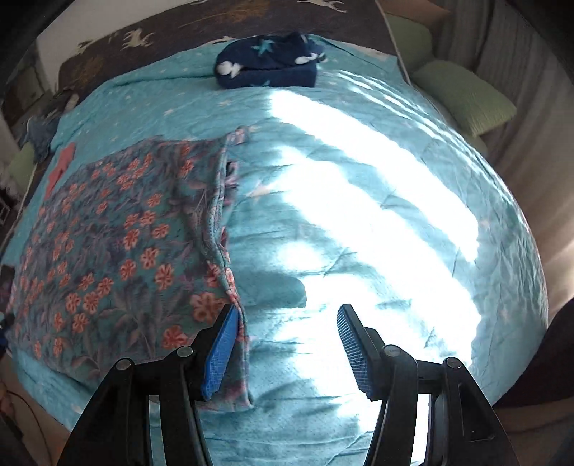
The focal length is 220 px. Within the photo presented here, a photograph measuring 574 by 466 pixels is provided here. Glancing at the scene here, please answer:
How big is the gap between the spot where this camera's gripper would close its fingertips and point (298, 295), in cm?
2.0

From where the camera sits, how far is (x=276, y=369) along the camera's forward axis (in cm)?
12.2

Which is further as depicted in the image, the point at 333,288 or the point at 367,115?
the point at 367,115

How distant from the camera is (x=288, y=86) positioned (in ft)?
1.14

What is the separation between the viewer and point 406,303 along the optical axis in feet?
0.48

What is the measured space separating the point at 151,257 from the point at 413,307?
20.8 centimetres

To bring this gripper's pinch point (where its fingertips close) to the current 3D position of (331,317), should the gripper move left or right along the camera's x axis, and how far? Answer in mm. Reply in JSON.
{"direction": "right", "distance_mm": 27}

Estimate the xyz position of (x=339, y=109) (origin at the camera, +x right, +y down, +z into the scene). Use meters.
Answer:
(0.085, -0.237, 0.307)

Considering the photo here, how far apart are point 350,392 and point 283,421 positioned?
4.5 cm

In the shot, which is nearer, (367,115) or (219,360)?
(219,360)

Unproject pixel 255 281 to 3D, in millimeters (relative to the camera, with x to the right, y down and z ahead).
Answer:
(-23, 20, 151)

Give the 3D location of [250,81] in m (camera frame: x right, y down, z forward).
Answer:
(-0.074, -0.332, 0.334)

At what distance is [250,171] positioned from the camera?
0.21 m

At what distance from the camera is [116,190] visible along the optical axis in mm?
200

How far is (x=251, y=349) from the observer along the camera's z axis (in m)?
0.13

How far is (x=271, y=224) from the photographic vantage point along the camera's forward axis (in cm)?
17.3

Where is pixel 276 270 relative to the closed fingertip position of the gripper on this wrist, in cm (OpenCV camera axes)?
(-1.0, -2.4, 2.5)

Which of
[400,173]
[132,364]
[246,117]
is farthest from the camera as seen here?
[246,117]

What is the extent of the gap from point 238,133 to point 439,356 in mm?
299

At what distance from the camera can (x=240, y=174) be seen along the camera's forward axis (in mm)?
205

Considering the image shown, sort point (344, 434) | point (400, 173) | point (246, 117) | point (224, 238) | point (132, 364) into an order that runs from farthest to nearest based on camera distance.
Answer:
point (246, 117), point (400, 173), point (224, 238), point (344, 434), point (132, 364)

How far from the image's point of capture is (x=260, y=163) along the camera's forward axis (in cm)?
21.8

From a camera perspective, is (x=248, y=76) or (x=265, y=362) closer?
(x=265, y=362)

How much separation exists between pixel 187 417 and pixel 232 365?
0.08 m

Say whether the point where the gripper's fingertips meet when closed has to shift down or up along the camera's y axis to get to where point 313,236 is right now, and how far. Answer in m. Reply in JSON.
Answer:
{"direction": "up", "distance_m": 0.048}

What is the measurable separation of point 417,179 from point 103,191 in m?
0.39

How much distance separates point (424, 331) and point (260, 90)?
17.77 inches
